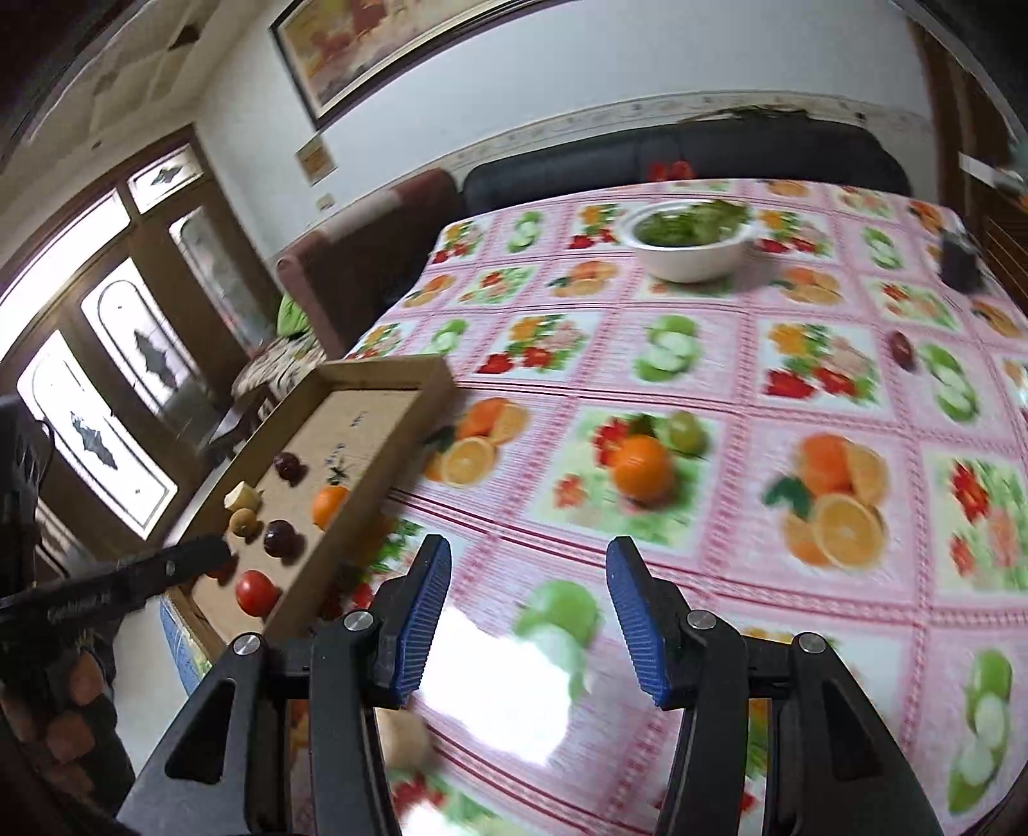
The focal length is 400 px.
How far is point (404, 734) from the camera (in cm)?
13.3
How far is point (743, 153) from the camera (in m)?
0.921
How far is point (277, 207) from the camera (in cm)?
217.1
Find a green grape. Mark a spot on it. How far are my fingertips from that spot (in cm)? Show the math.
Where the fingertips would meet: at (528, 551), depth ≈ 12.9 cm
Green grape: at (686, 429), depth ≈ 21.5 cm
Forward = object depth − fingertip depth = 21.5 − 12.9 = 8.6 cm
Right of the fingertips ≈ 9.2 cm
Down from the fingertips ≈ -4.4 cm
Total distance = √(forward² + right² + down²) = √(8.6² + 9.2² + (-4.4)²) = 13.3 cm
